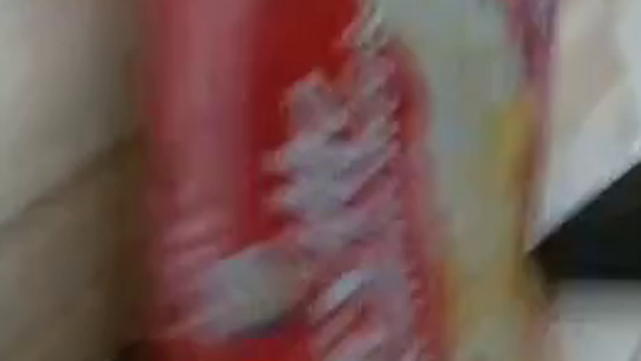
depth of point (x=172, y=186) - 0.093 meters
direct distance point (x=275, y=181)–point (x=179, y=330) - 0.024 meters
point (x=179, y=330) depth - 0.092 meters
